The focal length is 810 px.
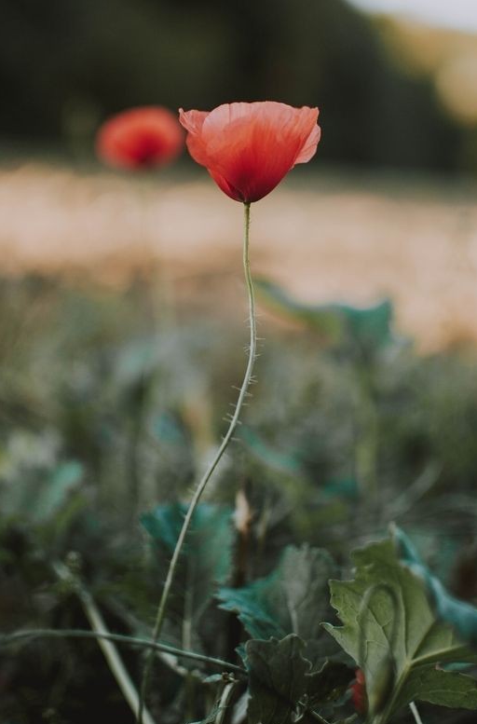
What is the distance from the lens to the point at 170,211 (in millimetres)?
3553

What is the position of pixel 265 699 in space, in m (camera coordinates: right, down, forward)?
(0.02, 0.19, 0.46)

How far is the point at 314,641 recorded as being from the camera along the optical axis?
0.52 m

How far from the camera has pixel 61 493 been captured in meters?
0.68

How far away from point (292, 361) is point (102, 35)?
10.5 meters

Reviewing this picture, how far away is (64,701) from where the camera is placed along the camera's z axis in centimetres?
64

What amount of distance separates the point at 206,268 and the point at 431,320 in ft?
3.20

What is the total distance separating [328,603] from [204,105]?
40.1 feet

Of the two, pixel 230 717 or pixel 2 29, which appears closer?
pixel 230 717

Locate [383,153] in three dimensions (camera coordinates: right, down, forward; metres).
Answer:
(2.74, -3.95, 15.19)

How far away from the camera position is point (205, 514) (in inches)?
24.1

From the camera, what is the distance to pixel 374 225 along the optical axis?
3584mm

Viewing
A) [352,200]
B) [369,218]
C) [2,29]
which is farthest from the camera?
[2,29]

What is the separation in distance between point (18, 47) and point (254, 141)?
31.1 feet

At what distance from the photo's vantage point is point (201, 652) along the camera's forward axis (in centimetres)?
57

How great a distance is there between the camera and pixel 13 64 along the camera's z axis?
29.8 feet

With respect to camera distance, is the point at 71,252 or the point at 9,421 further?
the point at 71,252

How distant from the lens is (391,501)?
974 millimetres

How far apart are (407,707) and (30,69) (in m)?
9.91

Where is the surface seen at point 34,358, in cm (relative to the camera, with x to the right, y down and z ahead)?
(-32, -1, 126)

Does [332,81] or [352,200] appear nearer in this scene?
[352,200]

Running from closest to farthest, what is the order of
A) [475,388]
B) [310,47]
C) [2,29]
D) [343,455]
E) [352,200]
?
[343,455], [475,388], [352,200], [2,29], [310,47]

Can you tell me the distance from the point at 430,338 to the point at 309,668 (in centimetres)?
126
